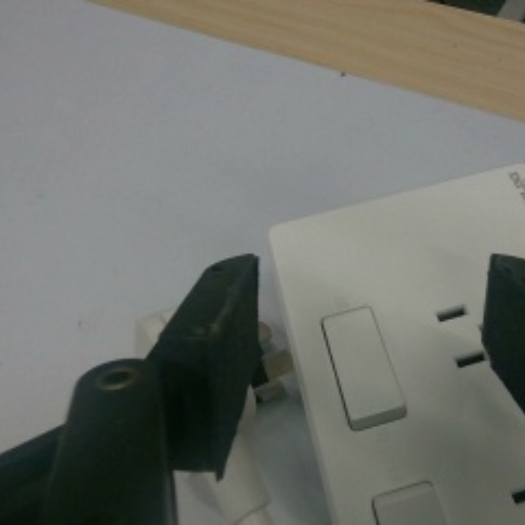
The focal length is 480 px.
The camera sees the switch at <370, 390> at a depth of 11.3 centimetres.
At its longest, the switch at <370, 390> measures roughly 2.9 centimetres.
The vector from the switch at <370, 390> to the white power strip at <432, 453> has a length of 1.9 centimetres.
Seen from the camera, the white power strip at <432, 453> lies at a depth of 10.6 centimetres.
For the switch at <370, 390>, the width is 1.3 centimetres.
